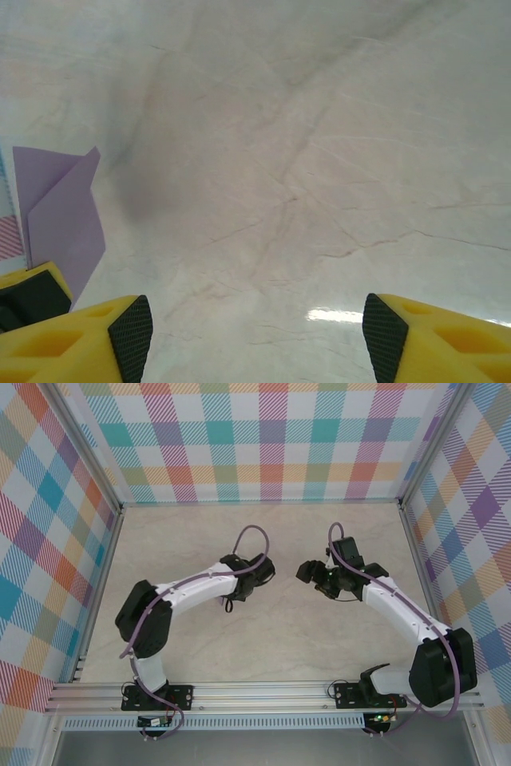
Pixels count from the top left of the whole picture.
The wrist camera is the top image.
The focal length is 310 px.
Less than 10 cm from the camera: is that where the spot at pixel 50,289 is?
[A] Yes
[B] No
[B]

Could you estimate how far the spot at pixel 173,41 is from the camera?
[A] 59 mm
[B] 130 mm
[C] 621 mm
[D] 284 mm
[D]

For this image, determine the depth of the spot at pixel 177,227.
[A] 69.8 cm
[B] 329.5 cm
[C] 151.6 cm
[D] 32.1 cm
[D]

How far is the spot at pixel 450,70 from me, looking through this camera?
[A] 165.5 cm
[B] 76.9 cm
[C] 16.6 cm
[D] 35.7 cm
[C]

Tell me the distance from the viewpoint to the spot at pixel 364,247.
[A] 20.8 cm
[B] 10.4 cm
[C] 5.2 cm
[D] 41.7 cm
[A]

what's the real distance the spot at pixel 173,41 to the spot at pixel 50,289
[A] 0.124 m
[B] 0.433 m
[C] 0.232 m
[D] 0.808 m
[C]

